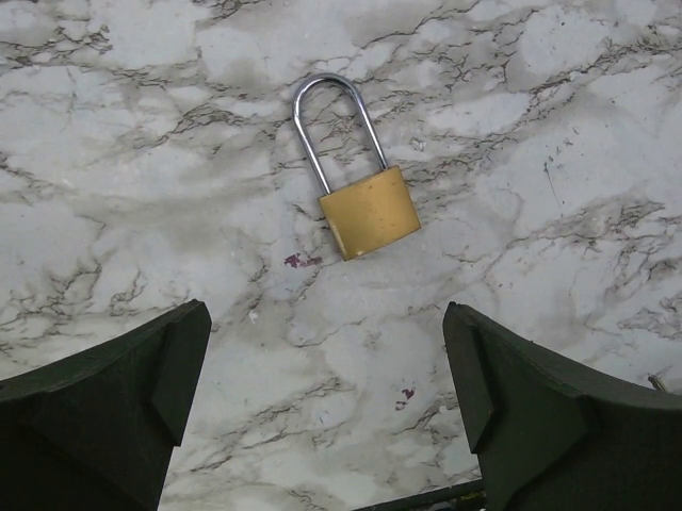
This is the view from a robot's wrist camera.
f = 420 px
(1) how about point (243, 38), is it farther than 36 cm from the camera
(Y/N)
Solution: N
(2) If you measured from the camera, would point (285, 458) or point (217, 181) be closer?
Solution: Point (217, 181)
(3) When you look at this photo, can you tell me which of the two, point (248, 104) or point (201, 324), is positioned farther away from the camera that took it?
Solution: Point (248, 104)
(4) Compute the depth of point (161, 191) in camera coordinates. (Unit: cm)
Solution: 25.9 cm
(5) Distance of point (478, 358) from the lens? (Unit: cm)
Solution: 11.1 cm
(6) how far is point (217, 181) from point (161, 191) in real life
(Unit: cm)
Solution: 3.5 cm
